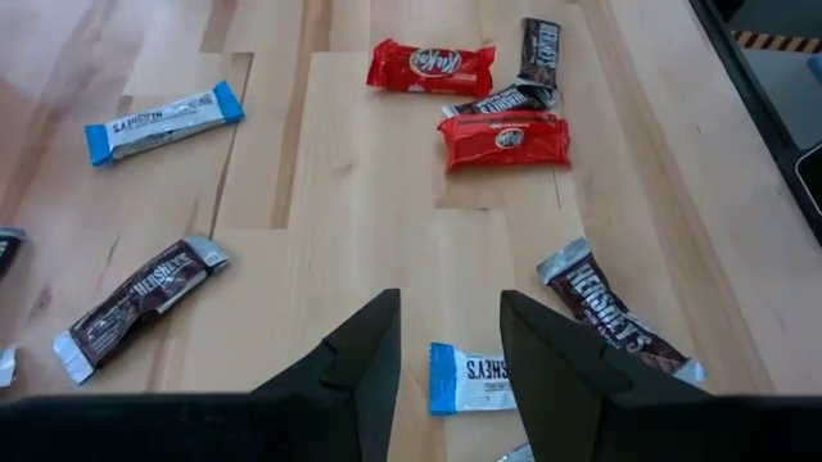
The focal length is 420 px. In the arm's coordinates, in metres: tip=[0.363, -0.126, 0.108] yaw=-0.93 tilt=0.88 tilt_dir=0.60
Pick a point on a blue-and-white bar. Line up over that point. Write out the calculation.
Blue-and-white bar: pixel (469, 380)
Going straight down, the gripper lands at: (427, 384)
Offset right in the picture: about 0.019 m
Offset up in the picture: about 0.001 m
Picture right, in the arm's axes = (cos(yaw), sin(yaw)) = (cos(-0.93), sin(-0.93)) = (0.598, -0.802)
Picture up, in the arm's axes = (-sin(yaw), cos(yaw)) = (0.802, 0.598)
Move = offset right * picture right + offset up * picture up = 0.019 * (0.598, -0.802) + 0.001 * (0.802, 0.598) = (0.012, -0.015) m
Goal = tip + move = (0.363, -0.126) + (0.012, -0.015) = (0.375, -0.141) m
Length of the move = sqrt(0.012^2 + (-0.015)^2) = 0.019 m
Lined up already (within 0.02 m)? 0.019 < 0.02, so yes
